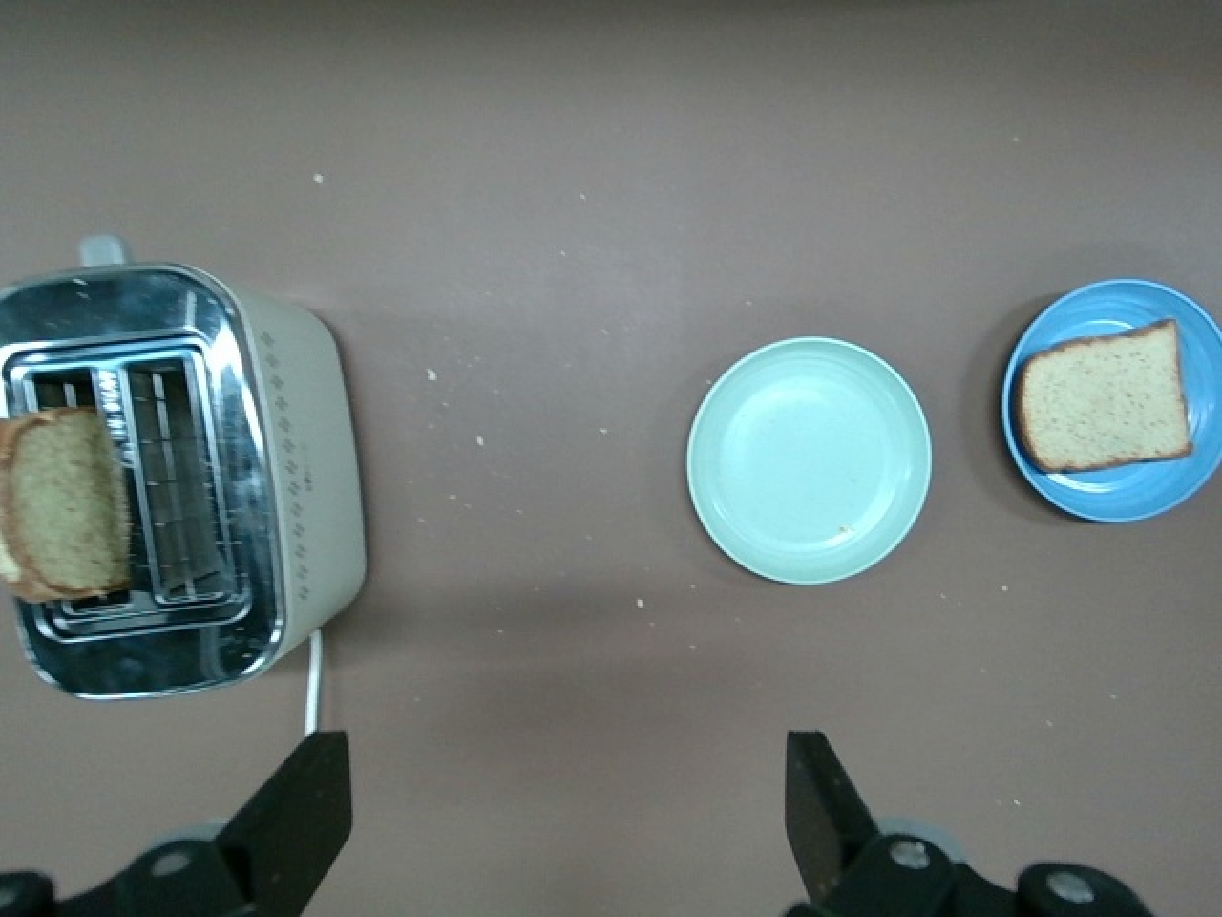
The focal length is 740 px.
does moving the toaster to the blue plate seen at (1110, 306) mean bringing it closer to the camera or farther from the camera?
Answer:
Farther
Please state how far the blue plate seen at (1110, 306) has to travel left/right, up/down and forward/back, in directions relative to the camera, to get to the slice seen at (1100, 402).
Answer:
Left 10 mm, down 79 mm, back 3 mm
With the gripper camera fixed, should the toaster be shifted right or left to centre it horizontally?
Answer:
Right
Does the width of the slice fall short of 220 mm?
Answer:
Yes
